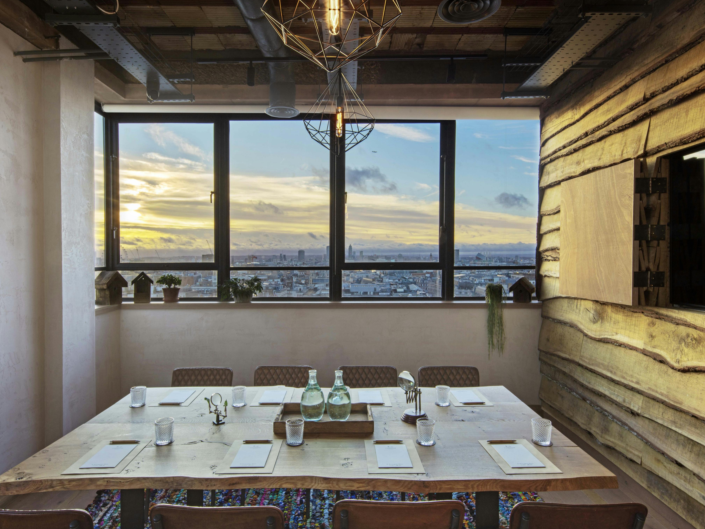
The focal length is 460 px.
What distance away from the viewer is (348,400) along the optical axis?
237cm

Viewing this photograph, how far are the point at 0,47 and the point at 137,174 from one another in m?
1.95

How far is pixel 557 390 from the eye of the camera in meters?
4.41

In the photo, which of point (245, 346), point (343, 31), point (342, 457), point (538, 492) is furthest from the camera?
point (245, 346)

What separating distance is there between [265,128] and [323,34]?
322 cm

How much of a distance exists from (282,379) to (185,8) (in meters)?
3.06

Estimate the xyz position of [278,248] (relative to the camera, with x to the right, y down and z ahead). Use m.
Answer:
(-0.82, -0.18, 5.10)

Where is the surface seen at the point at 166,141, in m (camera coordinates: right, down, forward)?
(-2.05, -1.35, 5.04)

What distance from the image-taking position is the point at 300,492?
129 inches

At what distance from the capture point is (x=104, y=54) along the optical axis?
3298mm

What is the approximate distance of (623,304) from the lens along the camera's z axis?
10.9 feet

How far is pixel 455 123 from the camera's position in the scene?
5109mm

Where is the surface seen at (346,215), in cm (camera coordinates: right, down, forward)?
(-7, -54, 509)

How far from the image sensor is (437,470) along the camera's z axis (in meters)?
1.95

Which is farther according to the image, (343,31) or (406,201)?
(406,201)

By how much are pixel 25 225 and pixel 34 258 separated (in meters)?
0.25

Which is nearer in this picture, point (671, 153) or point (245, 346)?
point (671, 153)

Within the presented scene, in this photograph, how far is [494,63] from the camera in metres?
4.63

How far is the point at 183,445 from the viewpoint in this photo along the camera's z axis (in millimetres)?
2191

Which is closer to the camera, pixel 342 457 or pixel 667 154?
pixel 342 457

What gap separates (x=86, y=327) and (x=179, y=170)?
1.97m

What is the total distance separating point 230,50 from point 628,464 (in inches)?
190

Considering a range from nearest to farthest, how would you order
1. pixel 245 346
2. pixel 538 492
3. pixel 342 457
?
pixel 342 457 → pixel 538 492 → pixel 245 346
